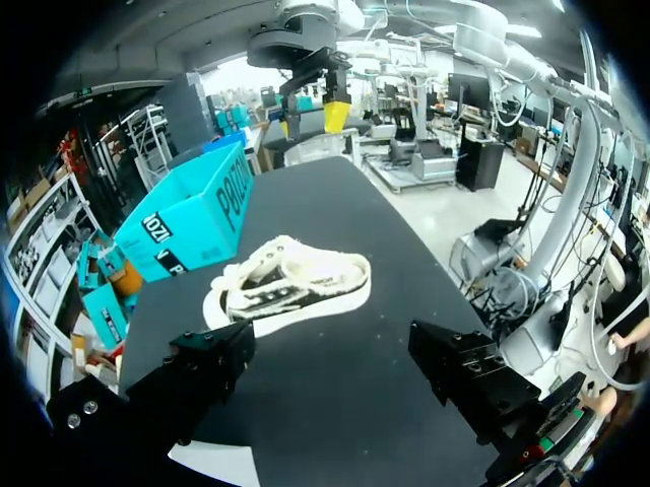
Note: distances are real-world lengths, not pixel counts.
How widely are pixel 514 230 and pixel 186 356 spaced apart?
138.7 centimetres

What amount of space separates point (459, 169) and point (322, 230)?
2109mm

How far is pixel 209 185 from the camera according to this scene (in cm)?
34.3

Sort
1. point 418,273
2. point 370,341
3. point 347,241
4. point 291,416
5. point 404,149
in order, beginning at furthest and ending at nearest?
point 404,149 → point 347,241 → point 418,273 → point 370,341 → point 291,416

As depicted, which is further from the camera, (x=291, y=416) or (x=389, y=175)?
(x=389, y=175)

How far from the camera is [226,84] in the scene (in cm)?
322.7

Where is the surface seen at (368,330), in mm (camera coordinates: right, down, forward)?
(50, 110, 278)

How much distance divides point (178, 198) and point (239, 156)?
0.275 metres

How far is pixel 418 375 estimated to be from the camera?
0.220 meters

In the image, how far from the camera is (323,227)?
0.452 m

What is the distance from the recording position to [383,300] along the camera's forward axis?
1.014ft

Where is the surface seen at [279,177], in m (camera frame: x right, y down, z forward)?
(-0.176, -0.248, 0.686)

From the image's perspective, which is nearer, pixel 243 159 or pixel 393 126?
pixel 243 159

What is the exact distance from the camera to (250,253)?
0.424 m

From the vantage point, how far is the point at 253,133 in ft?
5.232

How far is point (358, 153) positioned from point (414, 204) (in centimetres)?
69.6

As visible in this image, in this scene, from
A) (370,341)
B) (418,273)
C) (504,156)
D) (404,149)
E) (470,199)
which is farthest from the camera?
(504,156)

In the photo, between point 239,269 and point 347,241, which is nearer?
point 239,269

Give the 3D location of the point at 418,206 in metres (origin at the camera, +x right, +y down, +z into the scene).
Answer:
(0.744, -0.373, 1.706)

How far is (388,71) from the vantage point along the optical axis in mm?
1275

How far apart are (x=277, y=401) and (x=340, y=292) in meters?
0.169

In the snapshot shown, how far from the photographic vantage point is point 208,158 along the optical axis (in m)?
0.603

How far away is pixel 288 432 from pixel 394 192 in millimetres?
1959
